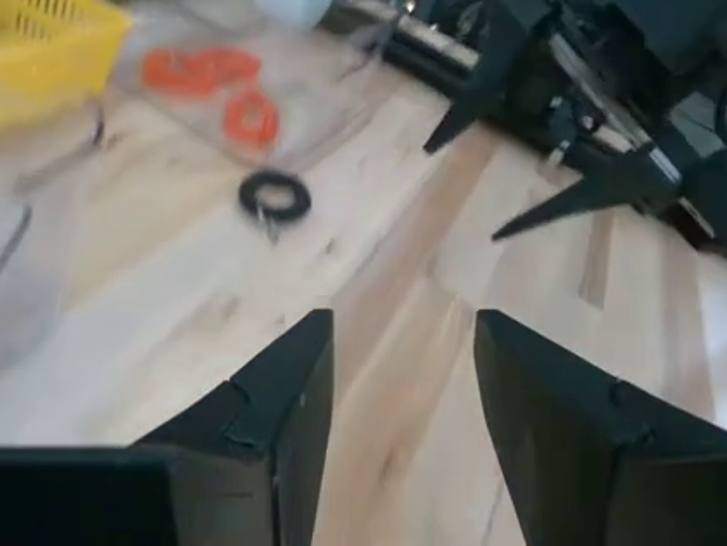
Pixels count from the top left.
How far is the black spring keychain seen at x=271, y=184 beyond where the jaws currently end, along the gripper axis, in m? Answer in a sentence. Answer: Only counting the approach direction, the black spring keychain seen at x=271, y=184 is forward of the fingertip plane by 0.289 m.
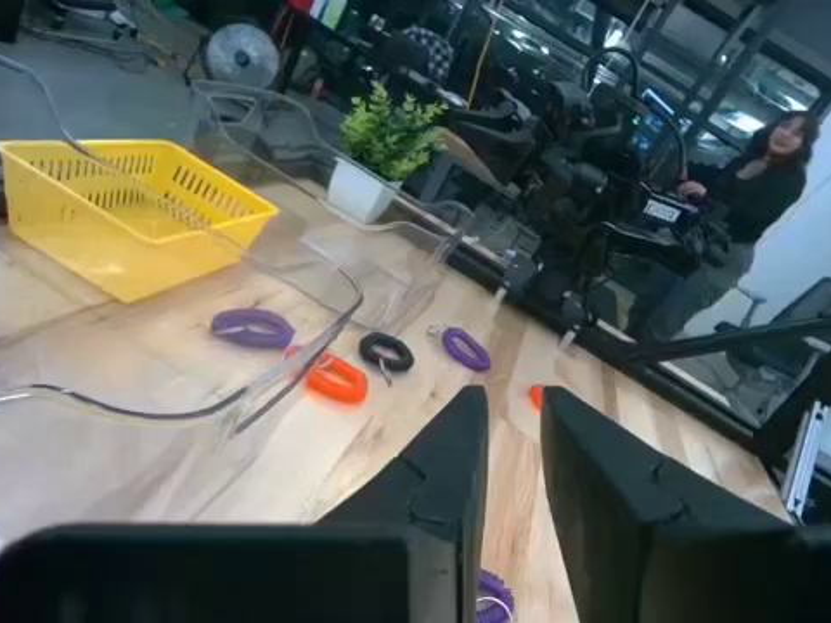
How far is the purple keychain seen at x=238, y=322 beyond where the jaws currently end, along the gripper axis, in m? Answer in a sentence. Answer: Only counting the approach direction, the purple keychain seen at x=238, y=322 is forward of the fingertip plane by 0.289 m.
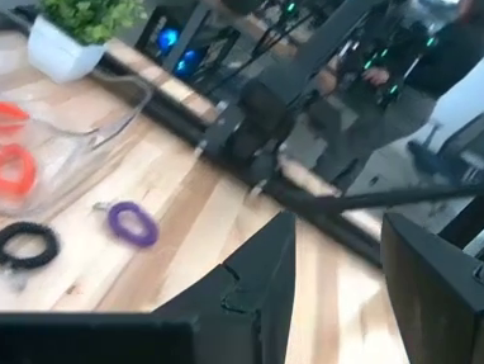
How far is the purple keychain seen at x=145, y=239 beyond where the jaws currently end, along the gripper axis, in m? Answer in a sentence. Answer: Only counting the approach direction, the purple keychain seen at x=145, y=239 is forward of the fingertip plane by 0.282 m.
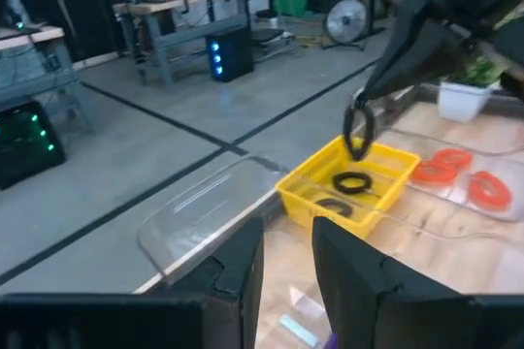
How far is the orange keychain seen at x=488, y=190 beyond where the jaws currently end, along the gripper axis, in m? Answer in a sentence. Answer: Only counting the approach direction, the orange keychain seen at x=488, y=190 is forward of the fingertip plane by 0.281 m.
